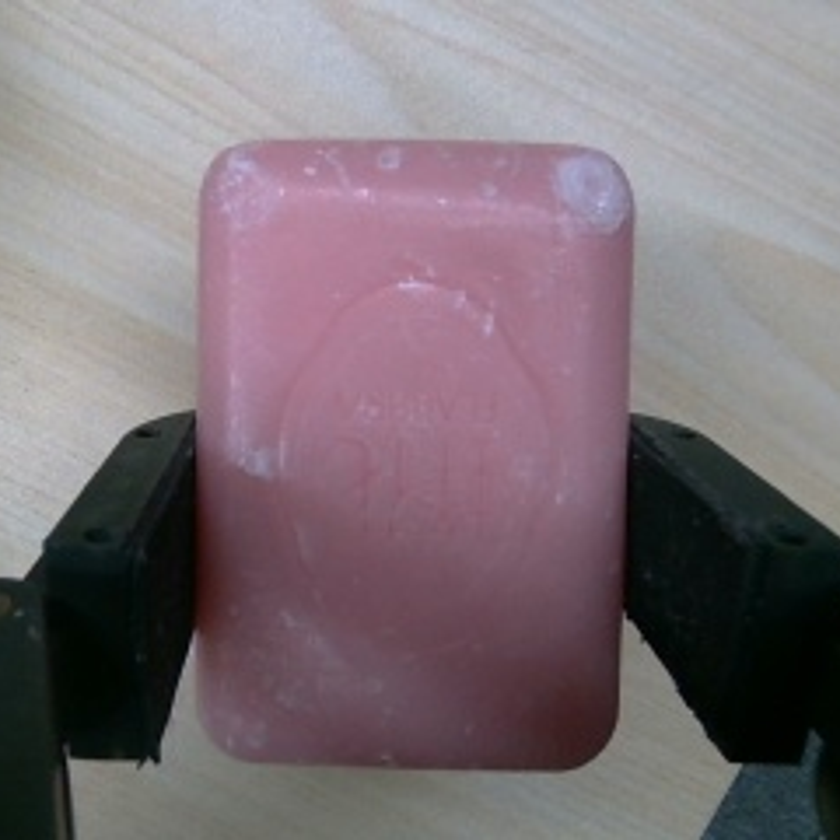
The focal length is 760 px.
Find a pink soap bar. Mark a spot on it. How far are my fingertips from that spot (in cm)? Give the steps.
Where the fingertips would meet: at (398, 463), depth ≈ 11.2 cm
Pink soap bar: at (418, 264), depth ≈ 8.5 cm
Ahead = object depth - fingertip depth = 8.5 - 11.2 = -2.7 cm
Right of the fingertips ≈ 0.0 cm
Down from the fingertips ≈ -2.4 cm
Straight-line distance = √(ahead² + right² + down²) = √((-2.7)² + 0.0² + (-2.4)²) = 3.6 cm
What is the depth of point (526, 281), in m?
0.09
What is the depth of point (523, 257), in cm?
8.5
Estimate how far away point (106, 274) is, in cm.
14.6
